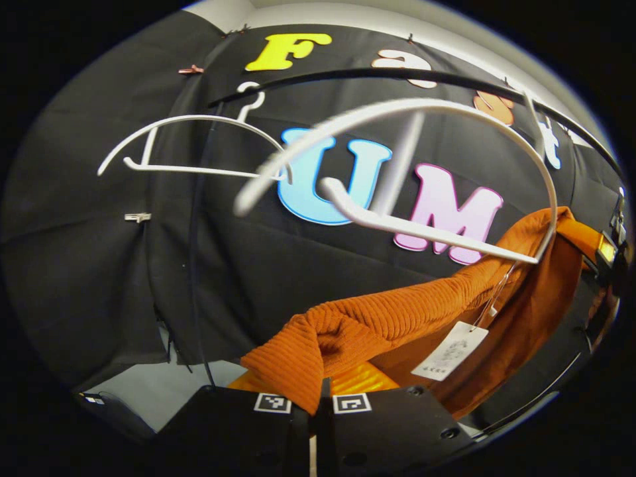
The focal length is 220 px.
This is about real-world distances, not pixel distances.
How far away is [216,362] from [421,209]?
1400 millimetres

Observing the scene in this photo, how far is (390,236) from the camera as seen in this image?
59.3 centimetres

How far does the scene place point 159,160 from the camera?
580 mm

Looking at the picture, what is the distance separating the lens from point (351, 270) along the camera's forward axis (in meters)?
0.648

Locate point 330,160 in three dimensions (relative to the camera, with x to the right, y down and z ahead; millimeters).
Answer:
(38, -259, 581)

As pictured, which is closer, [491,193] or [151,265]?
[491,193]

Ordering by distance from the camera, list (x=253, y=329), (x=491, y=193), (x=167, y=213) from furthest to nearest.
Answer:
(x=253, y=329) → (x=167, y=213) → (x=491, y=193)

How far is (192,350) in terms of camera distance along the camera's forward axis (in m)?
0.846

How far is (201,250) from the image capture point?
73.1cm

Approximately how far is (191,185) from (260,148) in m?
0.294

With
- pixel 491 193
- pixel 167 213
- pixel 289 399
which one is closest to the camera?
pixel 289 399

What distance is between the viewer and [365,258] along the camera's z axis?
625 millimetres

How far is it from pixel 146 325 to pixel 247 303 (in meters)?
0.553

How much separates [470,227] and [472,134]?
35.9 centimetres

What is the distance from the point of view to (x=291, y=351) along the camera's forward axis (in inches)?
3.52

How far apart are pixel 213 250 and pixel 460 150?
93.8 cm

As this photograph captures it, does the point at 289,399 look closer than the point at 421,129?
Yes

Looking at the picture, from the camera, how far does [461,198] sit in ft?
1.761

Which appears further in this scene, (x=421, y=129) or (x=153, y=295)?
(x=153, y=295)

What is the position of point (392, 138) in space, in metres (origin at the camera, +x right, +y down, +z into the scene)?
(0.220, -0.334, 0.533)

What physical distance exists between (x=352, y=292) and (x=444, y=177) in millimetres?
509

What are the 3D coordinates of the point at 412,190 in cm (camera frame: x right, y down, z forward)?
(27.7, -16.1, 56.5)

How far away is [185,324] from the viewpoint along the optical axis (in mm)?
791
